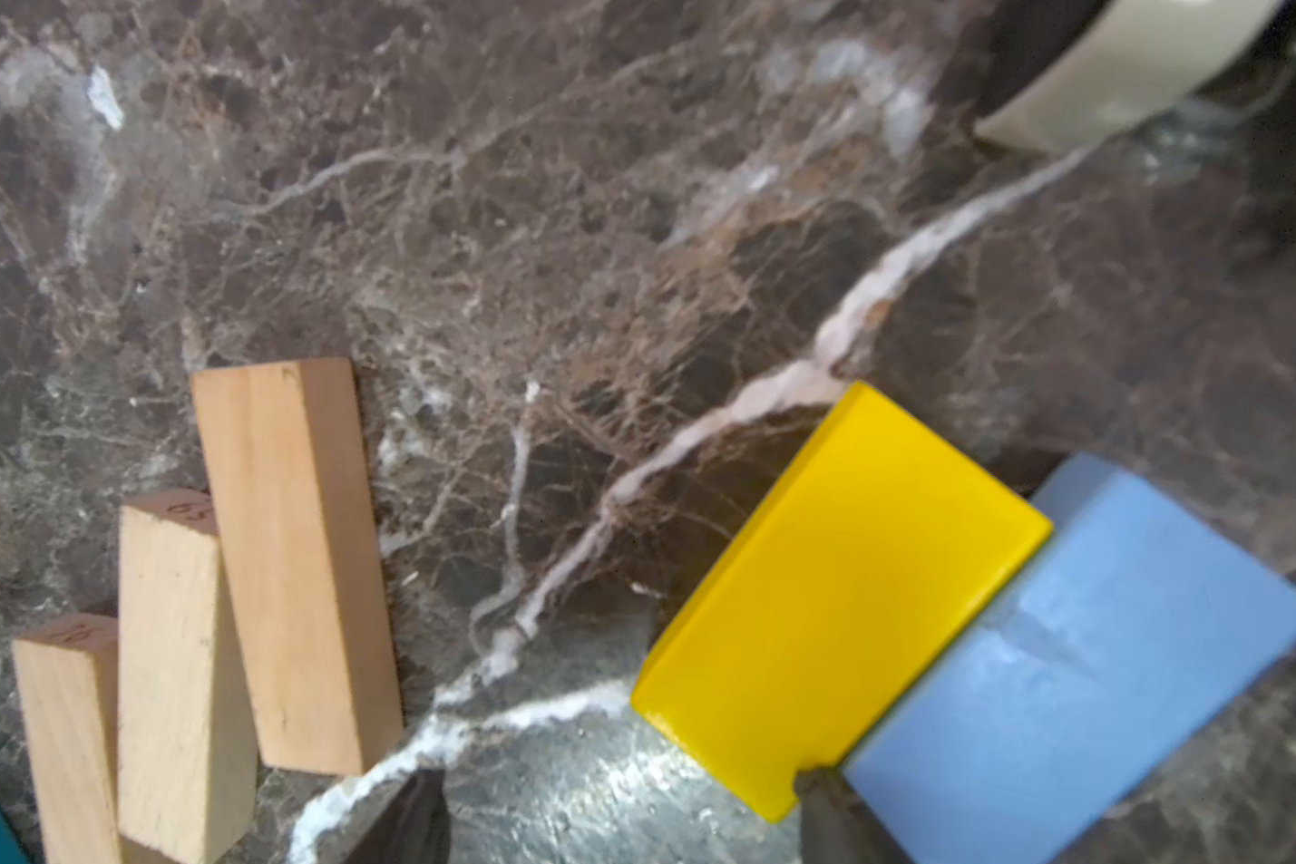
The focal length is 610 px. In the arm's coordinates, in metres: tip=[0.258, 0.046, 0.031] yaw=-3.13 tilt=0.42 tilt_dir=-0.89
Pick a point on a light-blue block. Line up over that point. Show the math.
Light-blue block: at (1073, 685)
Spot straight below the gripper: (653, 728)
Gap right in the picture ≈ 0.060 m
Gap up in the picture ≈ 0.024 m
Picture right, in the arm's axes = (cos(yaw), sin(yaw)) = (cos(-3.13), sin(-3.13)) = (-1.000, -0.012)
Picture up, in the arm's axes = (-sin(yaw), cos(yaw)) = (0.012, -1.000)
Move = gap right × picture right + gap up × picture up = 0.060 × (-1.000, -0.012) + 0.024 × (0.012, -1.000) = (-0.060, -0.025) m
New position = tip + move = (0.258, 0.046) + (-0.060, -0.025) = (0.198, 0.021) m
Length of the move = √((-0.060)² + (-0.025)²) = 0.065 m
Lined up to begin with (within 0.02 m)? 0.065 ≥ 0.02, so no
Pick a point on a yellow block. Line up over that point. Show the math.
Yellow block: at (838, 600)
Spot straight below the gripper: (653, 728)
Gap right in the picture ≈ 0.030 m
Gap up in the picture ≈ 0.033 m
Picture right, in the arm's axes = (cos(yaw), sin(yaw)) = (cos(-3.13), sin(-3.13)) = (-1.000, -0.012)
Picture up, in the arm's axes = (-sin(yaw), cos(yaw)) = (0.012, -1.000)
Move = gap right × picture right + gap up × picture up = 0.030 × (-1.000, -0.012) + 0.033 × (0.012, -1.000) = (-0.030, -0.033) m
New position = tip + move = (0.258, 0.046) + (-0.030, -0.033) = (0.228, 0.013) m
Length of the move = √((-0.030)² + (-0.033)²) = 0.045 m
Lined up to begin with (within 0.02 m)? 0.045 ≥ 0.02, so no
